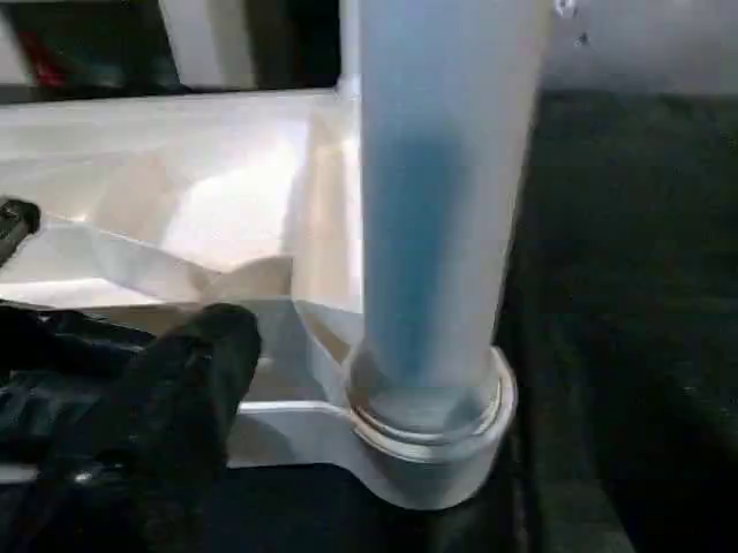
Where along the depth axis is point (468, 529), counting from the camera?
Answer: Point (468, 529) sits about 16.5 centimeters away.
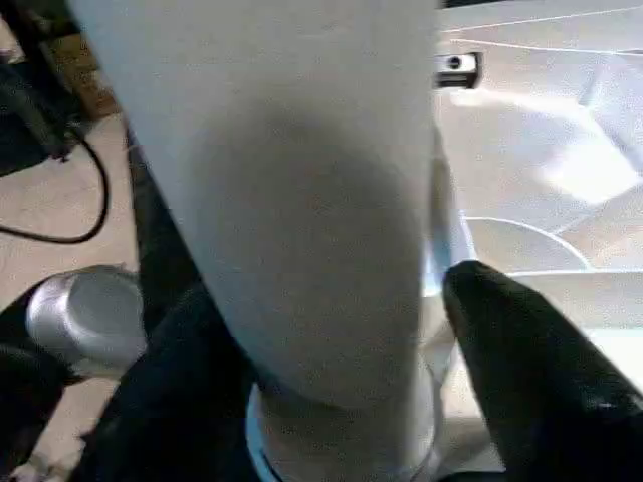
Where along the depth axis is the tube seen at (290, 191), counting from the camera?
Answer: The tube seen at (290, 191) sits about 5.9 centimeters away.
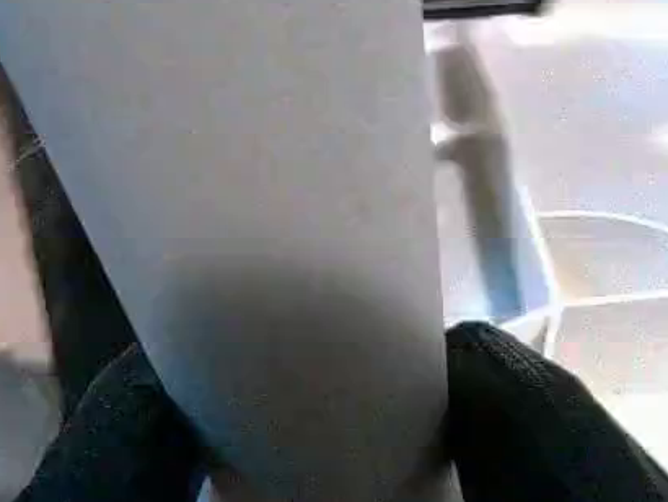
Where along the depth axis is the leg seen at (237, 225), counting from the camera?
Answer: The leg seen at (237, 225) sits about 6.2 centimeters away.
